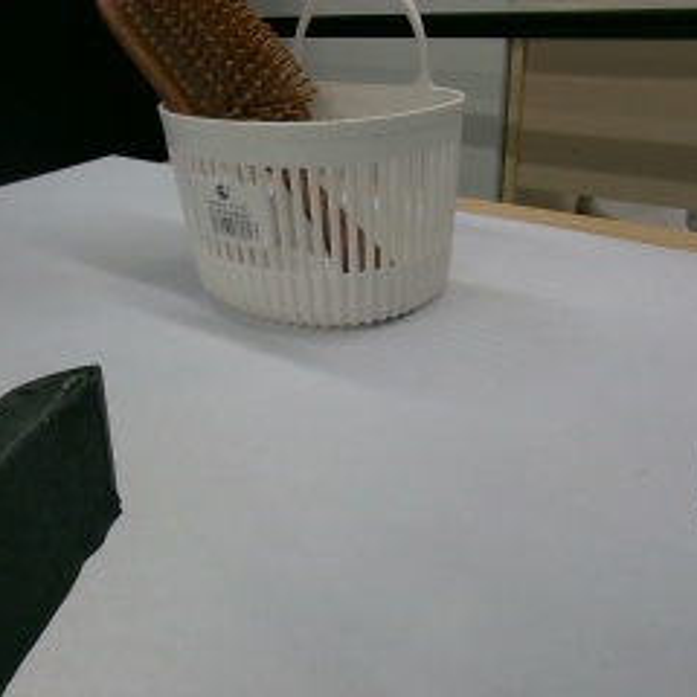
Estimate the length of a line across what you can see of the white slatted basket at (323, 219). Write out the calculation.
Physical size: about 14.8 cm
Edges: (193, 249), (462, 132)
Size in the image = sqrt((462 - 193)^2 + (249 - 132)^2) = 293 px
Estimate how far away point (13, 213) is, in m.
0.521
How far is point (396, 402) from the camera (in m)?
0.262
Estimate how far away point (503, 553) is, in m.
0.190
